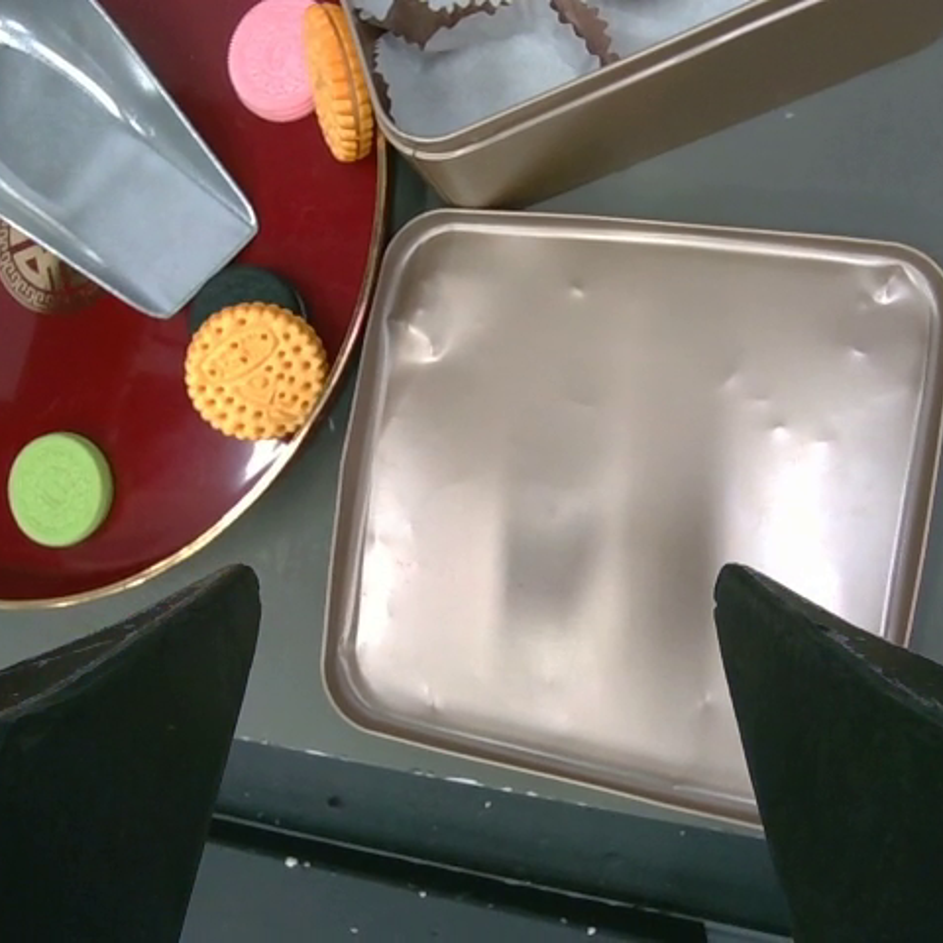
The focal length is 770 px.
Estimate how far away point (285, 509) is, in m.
0.292
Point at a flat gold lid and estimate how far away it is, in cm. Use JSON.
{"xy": [665, 492], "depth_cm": 25.9}
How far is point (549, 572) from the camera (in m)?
0.267
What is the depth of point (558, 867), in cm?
27.7
